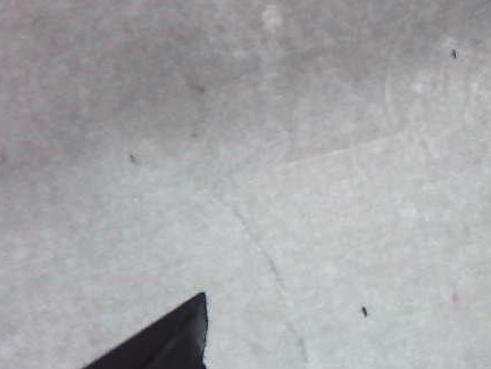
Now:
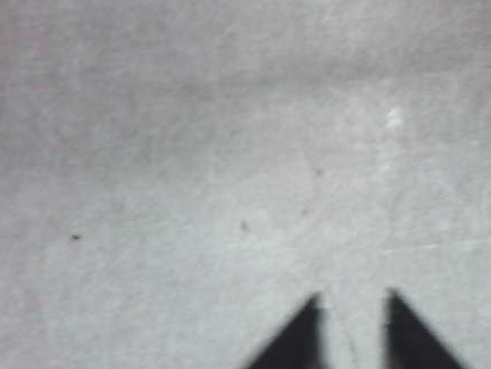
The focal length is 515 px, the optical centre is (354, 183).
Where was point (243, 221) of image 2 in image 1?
[131, 154]
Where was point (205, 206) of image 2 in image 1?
[87, 144]
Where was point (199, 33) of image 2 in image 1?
out of view
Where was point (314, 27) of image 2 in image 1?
out of view
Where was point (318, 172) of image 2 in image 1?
[200, 90]
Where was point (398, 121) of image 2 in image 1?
[276, 19]
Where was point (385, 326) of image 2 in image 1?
on the gripper
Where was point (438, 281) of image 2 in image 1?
[351, 188]
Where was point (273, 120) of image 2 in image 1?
[138, 40]
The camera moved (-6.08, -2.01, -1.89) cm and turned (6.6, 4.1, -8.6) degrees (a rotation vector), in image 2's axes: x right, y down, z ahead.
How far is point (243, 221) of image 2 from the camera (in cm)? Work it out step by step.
Same point in image 1: (131, 154)
Lens distortion: small
Without the rotation = (131, 154) rotated by (-6.6, -4.1, 8.6) degrees = (89, 176)
Shift in x = 89 - 243 = -154 px
Pixels from centre = 89 - 354 = -265 px
Depth = (focal length · move right - pixels from centre · move ahead) / shift = (515 · (-6.08) - (-265) · (-1.89)) / (-154) = (-3131.2 - 500.85) / (-154) = -3632.05 / (-154) = 23.6 cm
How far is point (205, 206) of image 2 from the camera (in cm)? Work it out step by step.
Same point in image 1: (87, 144)
Lens distortion: small
Without the rotation = (87, 144) rotated by (-6.6, -4.1, 8.6) degrees = (45, 159)
Shift in x = 45 - 205 = -160 px
Pixels from centre = 45 - 354 = -309 px
Depth = (focal length · move right - pixels from centre · move ahead) / shift = (515 · (-6.08) - (-309) · (-1.89)) / (-160) = (-3131.2 - 584.01) / (-160) = -3715.21 / (-160) = 23.2 cm
